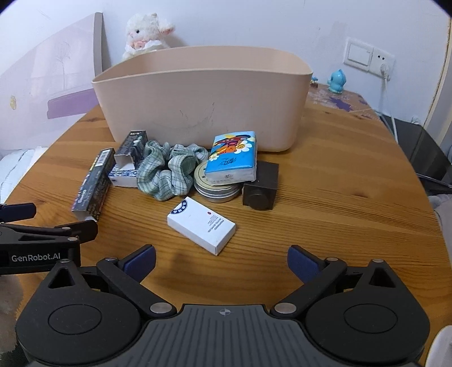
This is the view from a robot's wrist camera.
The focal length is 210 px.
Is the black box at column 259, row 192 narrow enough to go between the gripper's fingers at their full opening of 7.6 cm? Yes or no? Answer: yes
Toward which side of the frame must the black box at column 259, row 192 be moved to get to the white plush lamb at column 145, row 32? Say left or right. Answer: left
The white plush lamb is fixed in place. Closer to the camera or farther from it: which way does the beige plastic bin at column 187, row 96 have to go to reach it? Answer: farther
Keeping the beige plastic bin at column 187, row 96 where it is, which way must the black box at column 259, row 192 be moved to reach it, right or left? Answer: left
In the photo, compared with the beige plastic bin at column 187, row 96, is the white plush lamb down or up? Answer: up
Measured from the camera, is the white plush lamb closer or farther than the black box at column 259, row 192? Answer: farther
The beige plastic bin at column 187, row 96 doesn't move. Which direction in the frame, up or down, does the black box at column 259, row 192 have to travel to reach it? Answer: up
